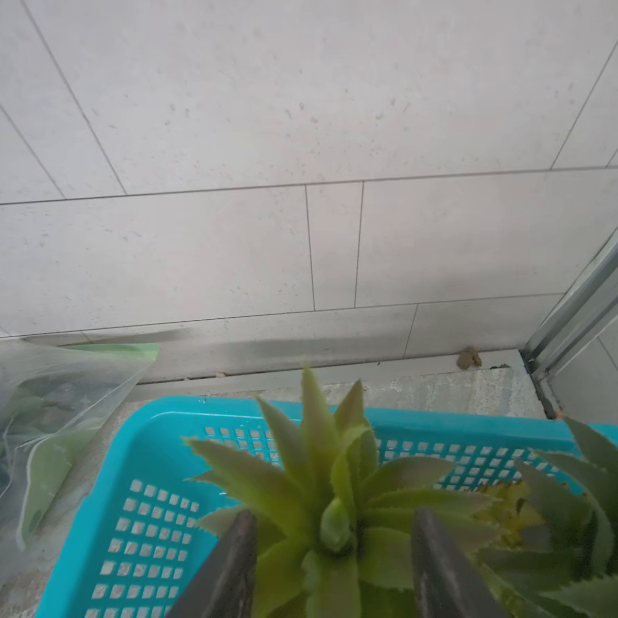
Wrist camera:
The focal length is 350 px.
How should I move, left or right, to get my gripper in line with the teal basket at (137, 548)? left
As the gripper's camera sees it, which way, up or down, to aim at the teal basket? down
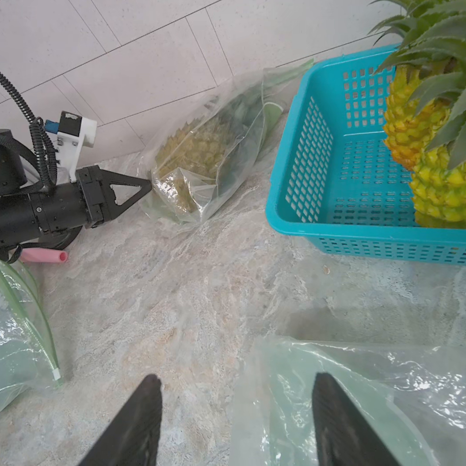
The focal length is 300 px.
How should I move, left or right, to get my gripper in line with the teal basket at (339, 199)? right
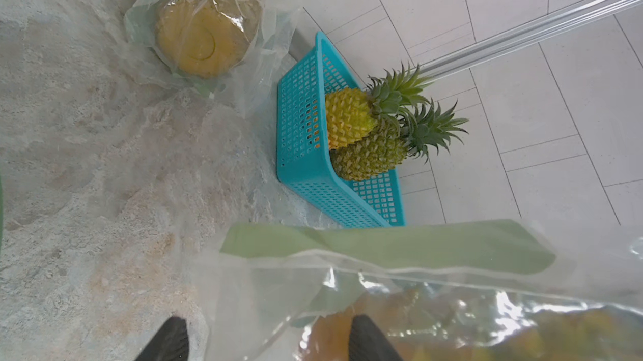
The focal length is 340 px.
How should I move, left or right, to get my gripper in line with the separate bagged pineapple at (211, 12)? left
